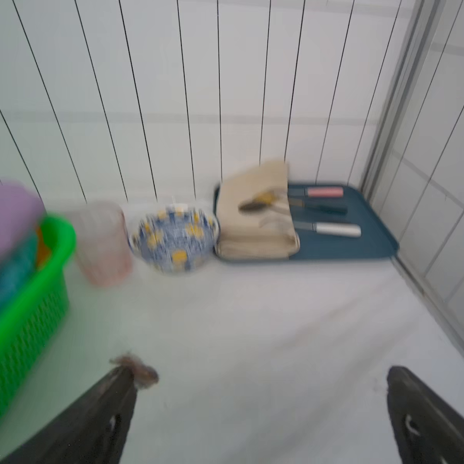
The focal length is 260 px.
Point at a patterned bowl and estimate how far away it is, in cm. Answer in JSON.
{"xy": [174, 237], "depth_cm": 39.9}
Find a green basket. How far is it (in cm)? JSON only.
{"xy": [9, 350], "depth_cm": 22.0}
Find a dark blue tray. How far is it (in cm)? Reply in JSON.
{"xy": [375, 245], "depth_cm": 45.4}
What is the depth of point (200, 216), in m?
0.41
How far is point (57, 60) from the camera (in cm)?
38.6
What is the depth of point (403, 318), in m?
0.35
